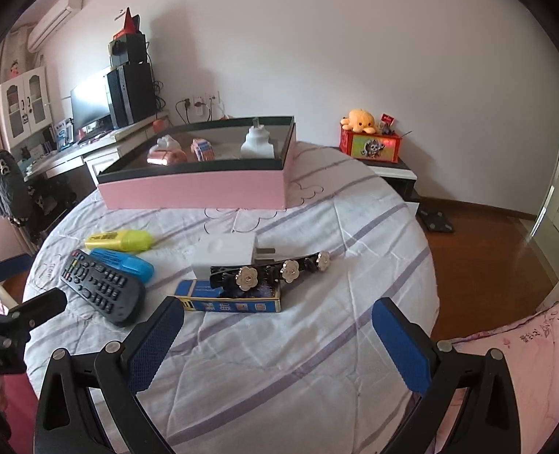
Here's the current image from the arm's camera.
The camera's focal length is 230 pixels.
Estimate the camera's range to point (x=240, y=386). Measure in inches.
About 4.1 in from the camera.
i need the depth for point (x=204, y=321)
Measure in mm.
Around 143 mm.
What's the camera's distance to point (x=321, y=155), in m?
Around 0.368 m.
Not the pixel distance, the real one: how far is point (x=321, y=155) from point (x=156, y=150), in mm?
That's roughly 278 mm.
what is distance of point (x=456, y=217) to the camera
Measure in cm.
140.0 cm from the camera.
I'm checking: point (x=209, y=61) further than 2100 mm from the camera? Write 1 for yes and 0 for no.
0
